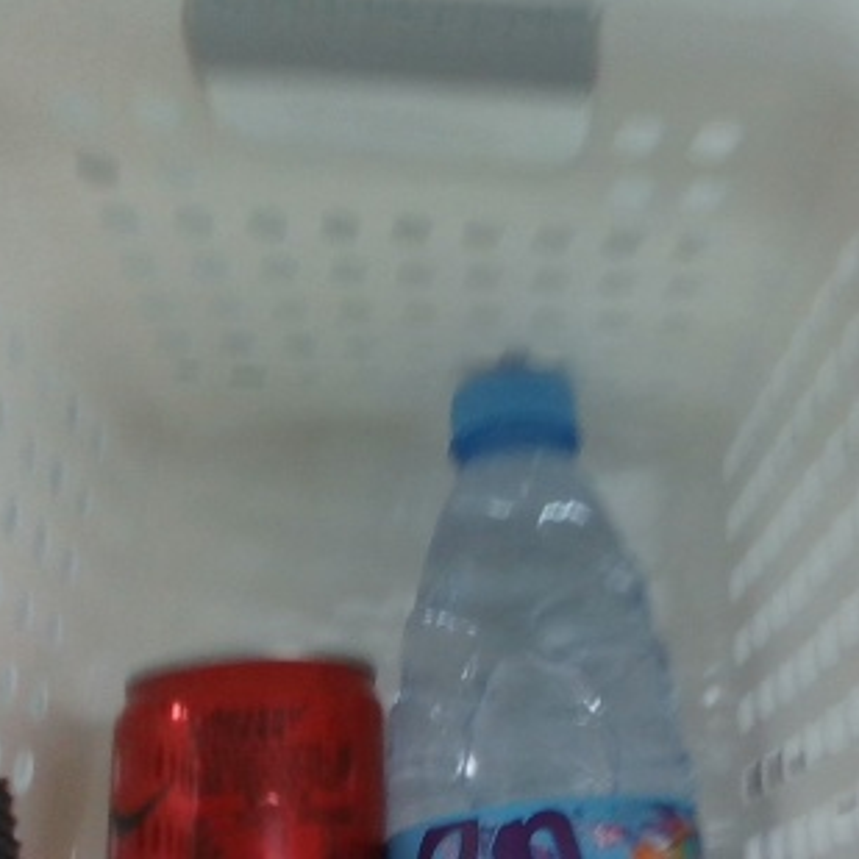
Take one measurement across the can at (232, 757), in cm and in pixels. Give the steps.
Physical size: about 5.4 cm
Opposite edges: (112, 757), (385, 757)
Size in the image = 385 - 112 = 273 px
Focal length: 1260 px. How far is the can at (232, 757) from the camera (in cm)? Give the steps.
Depth = focal length * physical size / size in the image = 1260 * 5.4 / 273 = 24.9 cm
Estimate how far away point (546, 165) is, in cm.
24.4
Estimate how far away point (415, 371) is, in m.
0.319
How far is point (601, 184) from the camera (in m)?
0.249
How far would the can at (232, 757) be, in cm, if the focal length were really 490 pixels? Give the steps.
Depth = focal length * physical size / size in the image = 490 * 5.4 / 273 = 9.7 cm
